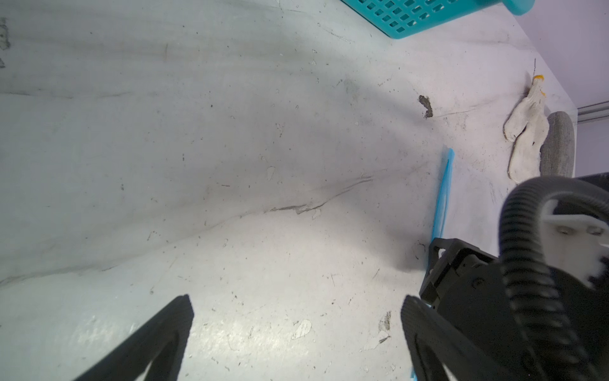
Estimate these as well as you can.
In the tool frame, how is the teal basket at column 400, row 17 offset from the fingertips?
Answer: 10.4 cm to the right, then 13.3 cm up, then 19.9 cm forward
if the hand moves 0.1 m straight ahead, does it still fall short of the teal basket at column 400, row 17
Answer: Yes
